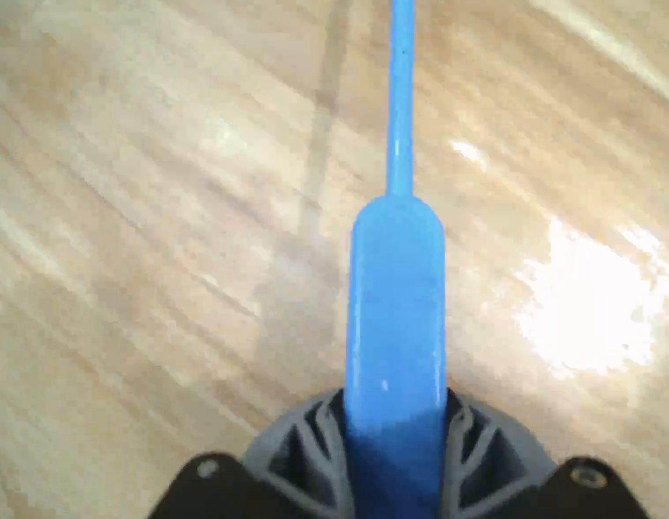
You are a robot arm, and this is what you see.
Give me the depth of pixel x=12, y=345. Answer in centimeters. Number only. 15.2
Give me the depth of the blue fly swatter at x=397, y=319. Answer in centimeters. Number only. 9.9
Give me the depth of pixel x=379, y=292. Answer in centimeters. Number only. 9.9
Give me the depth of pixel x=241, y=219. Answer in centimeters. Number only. 15.1
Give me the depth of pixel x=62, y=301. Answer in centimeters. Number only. 15.3
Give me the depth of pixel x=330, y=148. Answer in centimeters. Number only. 15.2
